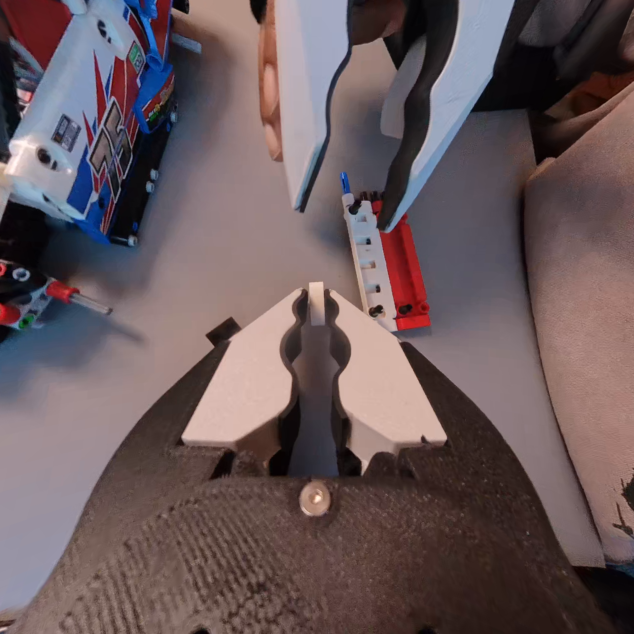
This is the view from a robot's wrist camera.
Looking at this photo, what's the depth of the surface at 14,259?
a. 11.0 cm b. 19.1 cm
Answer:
a
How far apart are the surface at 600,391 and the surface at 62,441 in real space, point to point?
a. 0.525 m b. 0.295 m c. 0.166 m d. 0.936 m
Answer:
b
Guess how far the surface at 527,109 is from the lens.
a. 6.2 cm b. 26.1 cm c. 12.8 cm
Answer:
b
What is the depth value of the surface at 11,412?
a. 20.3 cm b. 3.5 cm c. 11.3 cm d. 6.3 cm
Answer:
c
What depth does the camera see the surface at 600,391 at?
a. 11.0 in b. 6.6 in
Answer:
b
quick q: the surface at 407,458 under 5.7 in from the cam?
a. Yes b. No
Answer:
a
